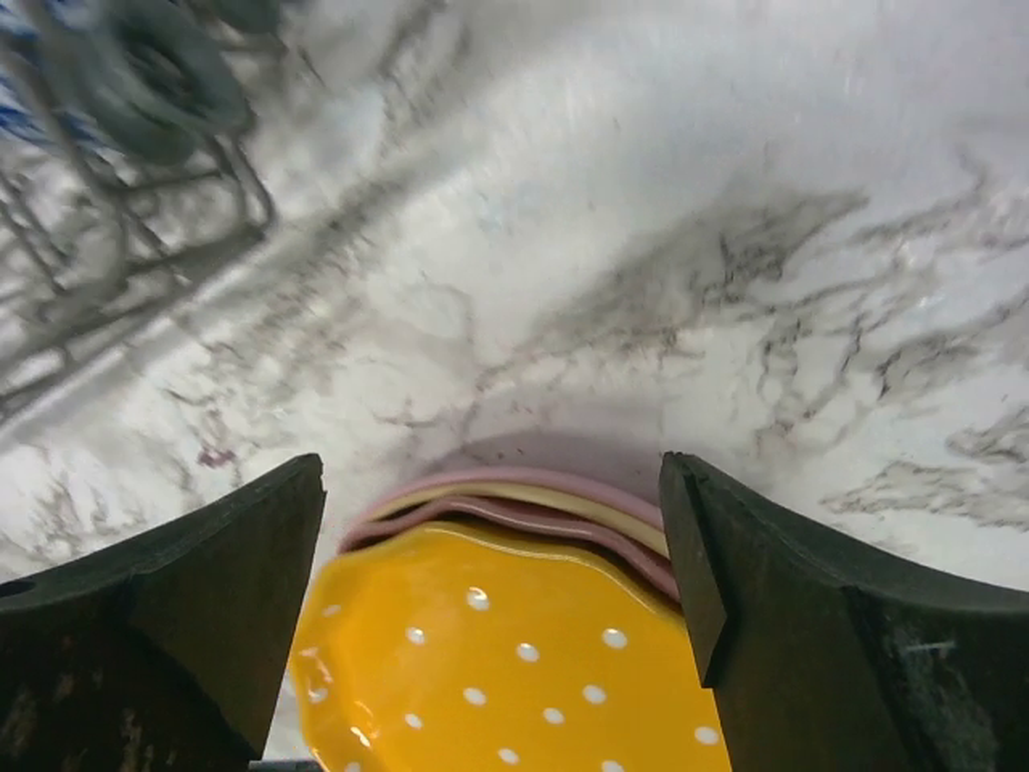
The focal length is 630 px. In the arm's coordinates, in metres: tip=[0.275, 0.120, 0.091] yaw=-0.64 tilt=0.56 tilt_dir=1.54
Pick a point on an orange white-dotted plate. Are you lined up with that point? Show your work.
Orange white-dotted plate: pixel (459, 647)
Spot straight below the gripper: (580, 358)
Error right in the image ~ -0.033 m
Error up in the image ~ -0.103 m
Image right, in the arm's axes = (cos(yaw), sin(yaw)) = (cos(-0.64), sin(-0.64)) = (0.802, -0.597)
Image up, in the arm's axes = (-sin(yaw), cos(yaw)) = (0.597, 0.802)
Move = error right * image right + error up * image up = -0.033 * (0.802, -0.597) + (-0.103) * (0.597, 0.802) = (-0.088, -0.063) m
Target = tip + move = (0.275, 0.120) + (-0.088, -0.063) = (0.187, 0.057) m
Distance to move = sqrt((-0.088)**2 + (-0.063)**2) = 0.108 m
Lined up (within 0.02 m)? 0.108 >= 0.02, so no
